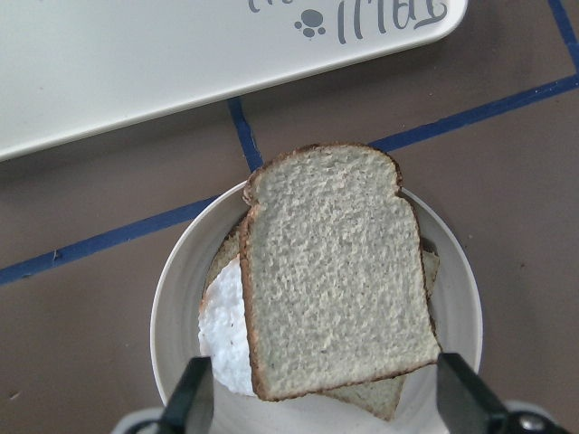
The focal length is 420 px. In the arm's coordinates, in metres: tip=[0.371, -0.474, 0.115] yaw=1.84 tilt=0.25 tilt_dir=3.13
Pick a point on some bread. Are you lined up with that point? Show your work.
Bread: at (332, 273)
Where the gripper would land: (305, 339)
Offset right in the picture ≈ 0.016 m
Offset up in the picture ≈ 0.035 m
Picture right, in the arm's axes = (cos(yaw), sin(yaw)) = (cos(1.84), sin(1.84)) = (-0.266, 0.964)
Picture up, in the arm's axes = (-sin(yaw), cos(yaw)) = (-0.964, -0.266)
Move = offset right * picture right + offset up * picture up = 0.016 * (-0.266, 0.964) + 0.035 * (-0.964, -0.266) = (-0.038, 0.006) m
Target = tip + move = (0.371, -0.474) + (-0.038, 0.006) = (0.333, -0.468) m
Distance to move = sqrt((-0.038)^2 + 0.006^2) = 0.038 m
Lined up (within 0.02 m)? 0.038 >= 0.02, so no
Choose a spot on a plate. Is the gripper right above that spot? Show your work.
Plate: at (312, 413)
Where the gripper would land: (305, 339)
Offset right in the picture ≈ 0.008 m
Offset up in the picture ≈ -0.054 m
Picture right, in the arm's axes = (cos(yaw), sin(yaw)) = (cos(1.84), sin(1.84)) = (-0.266, 0.964)
Picture up, in the arm's axes = (-sin(yaw), cos(yaw)) = (-0.964, -0.266)
Move = offset right * picture right + offset up * picture up = 0.008 * (-0.266, 0.964) + (-0.054) * (-0.964, -0.266) = (0.050, 0.022) m
Target = tip + move = (0.371, -0.474) + (0.050, 0.022) = (0.421, -0.452) m
Distance to move = sqrt(0.050^2 + 0.022^2) = 0.055 m
Lined up (within 0.02 m)? 0.055 >= 0.02, so no
